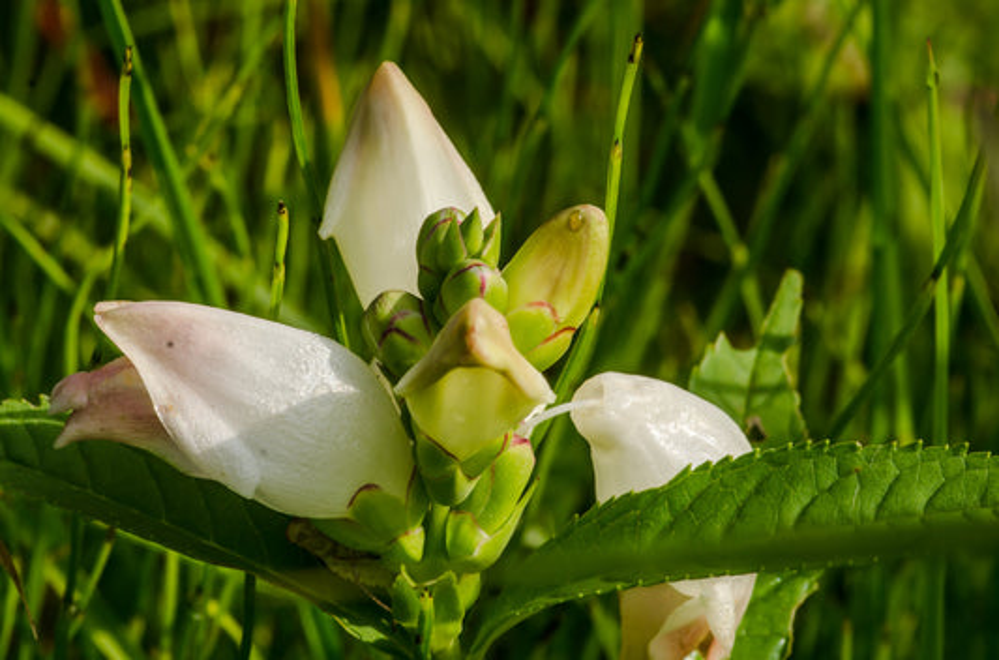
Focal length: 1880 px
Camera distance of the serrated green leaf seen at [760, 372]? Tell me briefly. Maybe 20.0 cm.
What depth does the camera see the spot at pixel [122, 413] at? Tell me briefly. The camera is 14.9 cm from the spot at pixel [122, 413].
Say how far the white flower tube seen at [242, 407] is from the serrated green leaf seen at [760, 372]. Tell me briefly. 7.1 cm
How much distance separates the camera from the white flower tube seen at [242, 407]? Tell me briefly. Depth: 14.8 cm.
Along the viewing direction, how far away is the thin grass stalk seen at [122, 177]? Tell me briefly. That's 18.2 cm.
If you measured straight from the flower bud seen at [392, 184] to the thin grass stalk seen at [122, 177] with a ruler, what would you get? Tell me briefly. 3.2 cm or so.
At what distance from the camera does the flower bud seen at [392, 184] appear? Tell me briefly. 16.5 cm or so.
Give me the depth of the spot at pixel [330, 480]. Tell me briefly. That's 15.3 cm.
